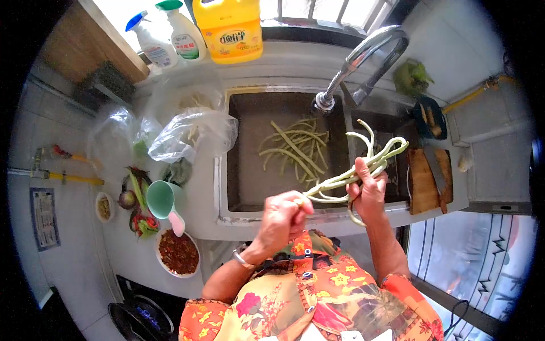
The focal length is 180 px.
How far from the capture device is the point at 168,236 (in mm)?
454

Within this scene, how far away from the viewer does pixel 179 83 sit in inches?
17.91

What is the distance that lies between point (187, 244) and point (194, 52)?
0.571 meters

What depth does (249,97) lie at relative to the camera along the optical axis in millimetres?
608

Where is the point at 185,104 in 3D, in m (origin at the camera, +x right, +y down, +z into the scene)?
(-0.287, -0.235, 0.468)

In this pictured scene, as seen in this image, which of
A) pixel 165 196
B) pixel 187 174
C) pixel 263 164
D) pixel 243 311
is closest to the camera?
pixel 243 311

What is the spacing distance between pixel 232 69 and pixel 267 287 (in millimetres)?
596

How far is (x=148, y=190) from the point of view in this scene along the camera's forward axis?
38.4cm

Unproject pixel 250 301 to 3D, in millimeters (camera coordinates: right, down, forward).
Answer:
(-35, 167, 197)

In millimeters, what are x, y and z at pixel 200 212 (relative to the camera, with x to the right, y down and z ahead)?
(-226, 101, 484)

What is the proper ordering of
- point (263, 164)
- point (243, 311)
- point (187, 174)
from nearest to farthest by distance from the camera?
point (243, 311) < point (187, 174) < point (263, 164)

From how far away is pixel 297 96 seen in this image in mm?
637

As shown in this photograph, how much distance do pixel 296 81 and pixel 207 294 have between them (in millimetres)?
633

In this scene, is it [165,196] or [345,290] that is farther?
[165,196]

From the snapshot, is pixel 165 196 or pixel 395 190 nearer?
pixel 165 196

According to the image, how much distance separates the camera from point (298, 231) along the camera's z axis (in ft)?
0.882

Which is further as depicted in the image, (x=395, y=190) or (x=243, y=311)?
(x=395, y=190)

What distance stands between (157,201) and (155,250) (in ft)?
0.675

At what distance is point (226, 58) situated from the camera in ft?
1.230

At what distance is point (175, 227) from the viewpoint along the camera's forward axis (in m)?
0.352

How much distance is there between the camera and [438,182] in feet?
1.506

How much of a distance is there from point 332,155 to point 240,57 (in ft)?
1.527

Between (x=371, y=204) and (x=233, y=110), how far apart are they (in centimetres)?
56.0
